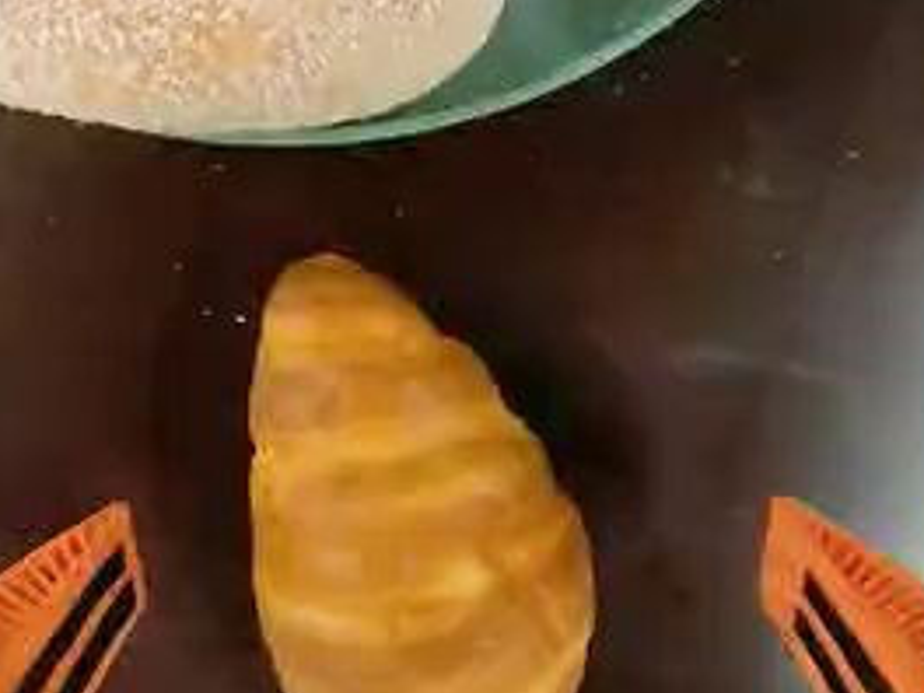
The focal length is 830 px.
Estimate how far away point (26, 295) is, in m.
0.177
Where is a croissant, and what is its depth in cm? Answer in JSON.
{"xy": [421, 547], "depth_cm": 15.2}
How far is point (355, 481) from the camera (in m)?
0.154
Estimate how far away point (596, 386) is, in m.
0.193
